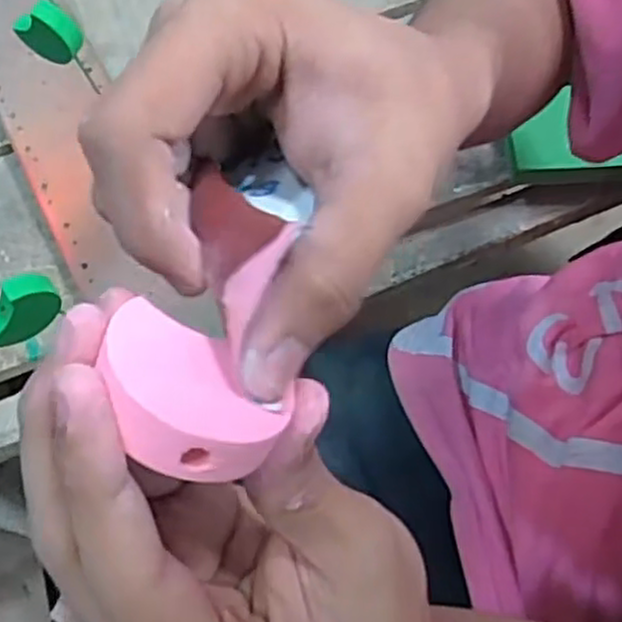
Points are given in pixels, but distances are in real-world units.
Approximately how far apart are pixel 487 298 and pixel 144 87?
0.429m

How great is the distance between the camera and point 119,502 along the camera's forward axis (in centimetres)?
14.4

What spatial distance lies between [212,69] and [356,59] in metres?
0.036

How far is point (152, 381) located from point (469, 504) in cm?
36.0

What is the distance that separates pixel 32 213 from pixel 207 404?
44.1 centimetres

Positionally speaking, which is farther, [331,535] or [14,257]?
[14,257]

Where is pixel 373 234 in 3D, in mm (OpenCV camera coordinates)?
(13, -16, 159)

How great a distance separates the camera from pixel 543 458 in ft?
1.423

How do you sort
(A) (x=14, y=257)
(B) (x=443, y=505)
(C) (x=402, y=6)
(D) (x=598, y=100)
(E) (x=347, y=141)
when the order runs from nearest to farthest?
(E) (x=347, y=141)
(D) (x=598, y=100)
(B) (x=443, y=505)
(A) (x=14, y=257)
(C) (x=402, y=6)

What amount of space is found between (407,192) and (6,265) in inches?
16.75

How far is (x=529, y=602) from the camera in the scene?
41.7 cm

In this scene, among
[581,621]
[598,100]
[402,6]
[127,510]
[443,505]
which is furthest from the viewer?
[402,6]

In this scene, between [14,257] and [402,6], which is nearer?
[14,257]

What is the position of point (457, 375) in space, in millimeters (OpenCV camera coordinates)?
(93, 40, 496)

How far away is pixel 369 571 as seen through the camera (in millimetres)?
187

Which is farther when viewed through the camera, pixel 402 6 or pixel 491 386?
pixel 402 6

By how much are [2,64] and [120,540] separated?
52.0 centimetres

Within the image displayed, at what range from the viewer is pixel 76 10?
0.606 meters

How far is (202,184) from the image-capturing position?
18.7 cm

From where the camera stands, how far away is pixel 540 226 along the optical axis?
0.553m

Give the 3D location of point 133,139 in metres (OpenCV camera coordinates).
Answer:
(-0.036, -0.035, 0.147)

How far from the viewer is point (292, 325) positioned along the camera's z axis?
153mm

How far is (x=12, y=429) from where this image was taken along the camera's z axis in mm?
503
